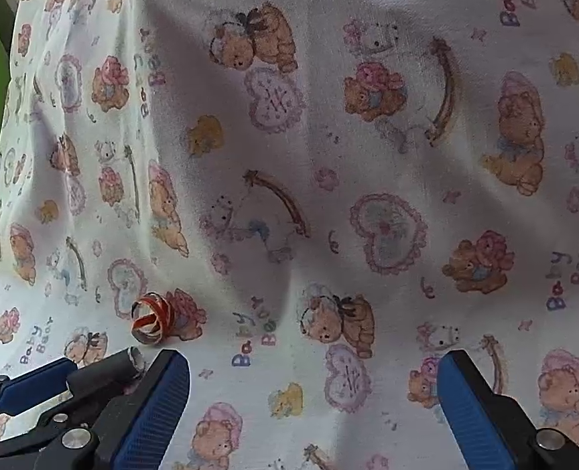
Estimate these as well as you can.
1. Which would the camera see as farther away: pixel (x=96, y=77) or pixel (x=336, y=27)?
pixel (x=96, y=77)
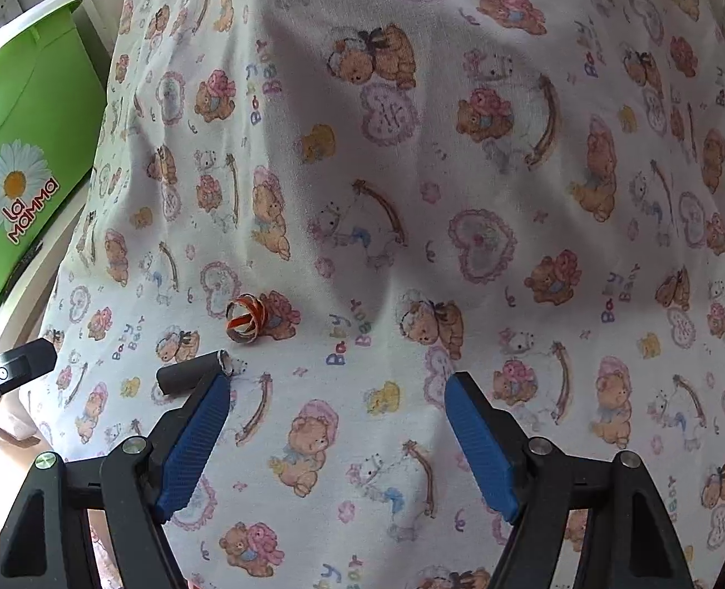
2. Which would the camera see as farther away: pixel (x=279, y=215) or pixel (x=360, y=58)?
pixel (x=279, y=215)
